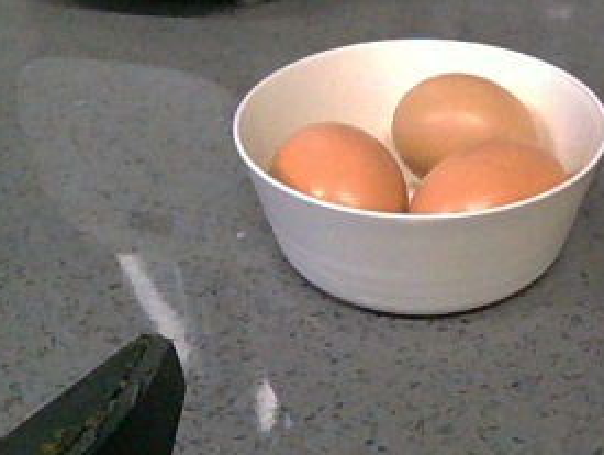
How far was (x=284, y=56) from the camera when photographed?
17.25 inches

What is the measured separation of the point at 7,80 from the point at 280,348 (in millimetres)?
237

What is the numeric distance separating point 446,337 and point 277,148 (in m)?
0.082

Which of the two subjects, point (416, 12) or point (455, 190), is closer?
point (455, 190)

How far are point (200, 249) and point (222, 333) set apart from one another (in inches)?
1.76

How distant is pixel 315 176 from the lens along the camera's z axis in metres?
0.265

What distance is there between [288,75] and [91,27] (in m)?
0.212

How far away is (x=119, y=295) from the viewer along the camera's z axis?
0.290 m

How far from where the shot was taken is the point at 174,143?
372 millimetres

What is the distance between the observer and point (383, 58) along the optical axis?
32.3 centimetres

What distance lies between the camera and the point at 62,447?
84mm

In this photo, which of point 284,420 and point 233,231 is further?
point 233,231

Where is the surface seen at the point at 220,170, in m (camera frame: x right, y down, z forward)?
(-0.030, -0.023, 0.351)

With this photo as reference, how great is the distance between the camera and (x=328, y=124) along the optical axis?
0.938 ft

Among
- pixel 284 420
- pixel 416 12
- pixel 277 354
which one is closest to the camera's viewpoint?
pixel 284 420

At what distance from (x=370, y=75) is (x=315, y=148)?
0.062 metres

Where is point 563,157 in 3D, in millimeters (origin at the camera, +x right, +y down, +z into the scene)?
(89, -24, 289)

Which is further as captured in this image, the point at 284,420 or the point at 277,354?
the point at 277,354

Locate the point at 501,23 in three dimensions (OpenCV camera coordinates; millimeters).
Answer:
(109, -112, 463)

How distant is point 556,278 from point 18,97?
0.855 ft

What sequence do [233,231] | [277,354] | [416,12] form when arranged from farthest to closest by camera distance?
1. [416,12]
2. [233,231]
3. [277,354]

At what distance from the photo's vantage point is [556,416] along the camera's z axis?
0.761 feet

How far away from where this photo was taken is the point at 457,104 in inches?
11.53
